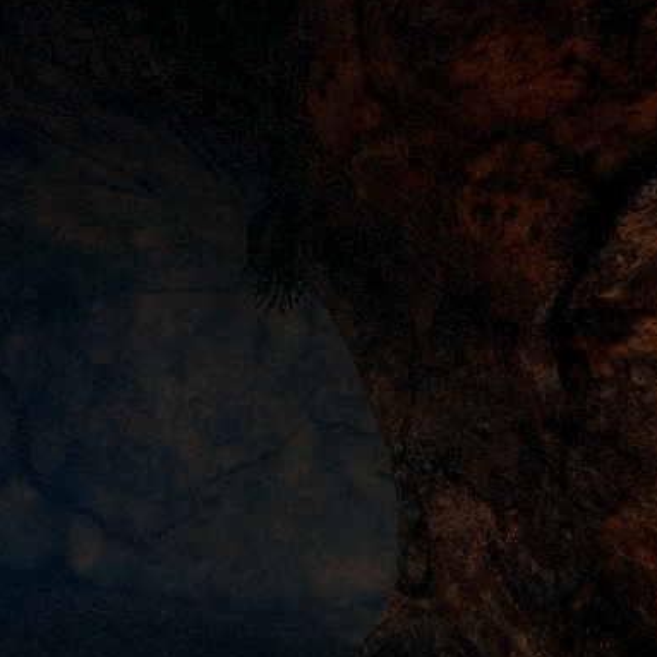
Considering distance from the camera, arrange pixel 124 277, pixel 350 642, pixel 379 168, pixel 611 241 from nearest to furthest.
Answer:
pixel 611 241 → pixel 379 168 → pixel 350 642 → pixel 124 277

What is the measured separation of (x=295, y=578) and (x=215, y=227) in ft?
16.2

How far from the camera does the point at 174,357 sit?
28.3ft

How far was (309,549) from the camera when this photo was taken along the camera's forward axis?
8430 millimetres

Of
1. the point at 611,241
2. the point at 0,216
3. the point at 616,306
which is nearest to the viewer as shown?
the point at 616,306

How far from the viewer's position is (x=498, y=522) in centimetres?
269

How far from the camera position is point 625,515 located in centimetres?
128

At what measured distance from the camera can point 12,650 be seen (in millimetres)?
5410

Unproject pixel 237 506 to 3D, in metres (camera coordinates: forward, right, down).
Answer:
(8.38, -1.26, 2.53)

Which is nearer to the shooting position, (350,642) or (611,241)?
(611,241)

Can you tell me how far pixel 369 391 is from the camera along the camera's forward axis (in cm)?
386

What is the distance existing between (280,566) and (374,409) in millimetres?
4890

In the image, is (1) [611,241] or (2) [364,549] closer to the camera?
(1) [611,241]

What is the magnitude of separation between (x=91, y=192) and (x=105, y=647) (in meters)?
4.57

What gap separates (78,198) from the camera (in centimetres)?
623

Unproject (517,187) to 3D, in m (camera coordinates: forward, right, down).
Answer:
(1.59, 0.58, -0.43)

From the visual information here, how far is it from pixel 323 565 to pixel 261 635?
2.07m

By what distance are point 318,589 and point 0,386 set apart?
5222 millimetres

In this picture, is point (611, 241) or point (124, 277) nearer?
point (611, 241)

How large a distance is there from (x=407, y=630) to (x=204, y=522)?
553 centimetres

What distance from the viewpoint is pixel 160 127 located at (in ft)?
16.9

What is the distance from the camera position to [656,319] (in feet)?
3.73

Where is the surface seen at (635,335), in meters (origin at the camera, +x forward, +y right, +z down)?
(1.19, 0.70, 0.01)
